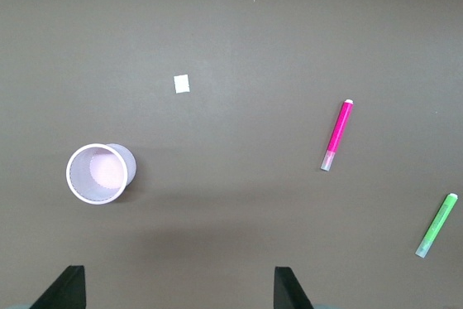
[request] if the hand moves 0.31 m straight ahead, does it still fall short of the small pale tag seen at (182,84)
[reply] Yes.
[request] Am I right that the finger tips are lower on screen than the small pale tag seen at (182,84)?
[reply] Yes.
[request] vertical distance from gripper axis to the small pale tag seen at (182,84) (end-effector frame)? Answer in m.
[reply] Up: 0.146 m.
